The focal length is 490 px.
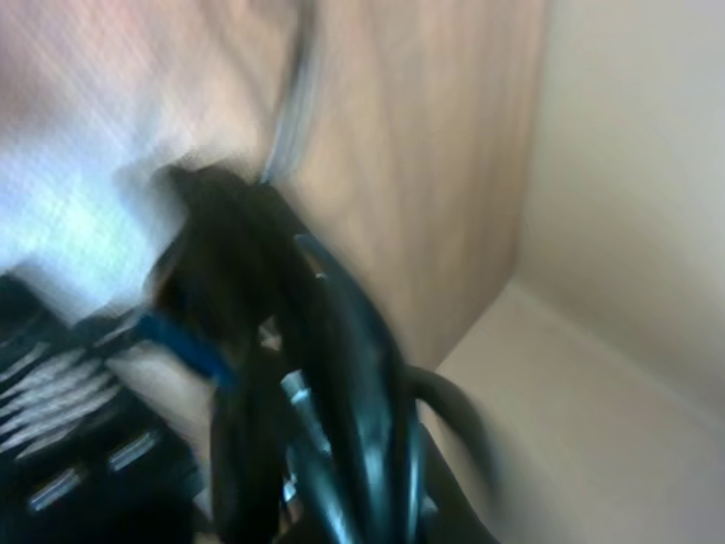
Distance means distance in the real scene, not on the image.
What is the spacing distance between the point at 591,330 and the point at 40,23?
92.3 centimetres

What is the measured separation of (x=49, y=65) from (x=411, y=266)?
1.398 feet

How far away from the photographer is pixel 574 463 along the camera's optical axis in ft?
2.651

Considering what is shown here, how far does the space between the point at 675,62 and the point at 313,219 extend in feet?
1.204

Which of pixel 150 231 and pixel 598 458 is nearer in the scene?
pixel 150 231

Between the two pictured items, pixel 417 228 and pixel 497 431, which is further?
pixel 497 431

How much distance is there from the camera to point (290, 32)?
286 millimetres

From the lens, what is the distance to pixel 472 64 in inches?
17.21

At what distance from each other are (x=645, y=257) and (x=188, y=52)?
638mm

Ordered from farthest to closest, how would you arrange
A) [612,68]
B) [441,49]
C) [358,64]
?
1. [612,68]
2. [441,49]
3. [358,64]

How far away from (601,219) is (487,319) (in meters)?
0.352

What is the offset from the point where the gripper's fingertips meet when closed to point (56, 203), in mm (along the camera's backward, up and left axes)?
(-152, 67, 154)

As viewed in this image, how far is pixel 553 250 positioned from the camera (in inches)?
31.50

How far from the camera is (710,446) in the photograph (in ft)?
2.576

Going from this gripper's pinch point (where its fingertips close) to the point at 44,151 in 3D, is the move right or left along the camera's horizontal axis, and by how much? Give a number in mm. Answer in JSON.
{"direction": "left", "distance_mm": 149}

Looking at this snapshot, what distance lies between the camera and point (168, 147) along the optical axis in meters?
0.272

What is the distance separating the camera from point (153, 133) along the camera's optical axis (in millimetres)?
262

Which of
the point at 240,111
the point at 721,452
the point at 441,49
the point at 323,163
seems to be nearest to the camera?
the point at 240,111

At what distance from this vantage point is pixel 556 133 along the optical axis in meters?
0.607

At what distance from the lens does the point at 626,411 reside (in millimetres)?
834

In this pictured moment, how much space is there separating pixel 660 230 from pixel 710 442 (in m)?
0.444

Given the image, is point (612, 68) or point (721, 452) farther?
point (721, 452)

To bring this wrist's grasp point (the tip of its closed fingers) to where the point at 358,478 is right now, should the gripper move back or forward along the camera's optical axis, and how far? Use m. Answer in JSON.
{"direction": "back", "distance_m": 0.027}

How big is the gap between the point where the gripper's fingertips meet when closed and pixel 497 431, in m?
0.835

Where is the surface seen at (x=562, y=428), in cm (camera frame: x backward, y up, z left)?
(-84.0, -27.7, -35.4)

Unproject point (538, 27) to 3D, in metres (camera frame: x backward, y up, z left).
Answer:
(-0.488, 0.250, -0.180)

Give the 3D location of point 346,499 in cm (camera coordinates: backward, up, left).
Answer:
(-6.4, -3.0, 0.2)
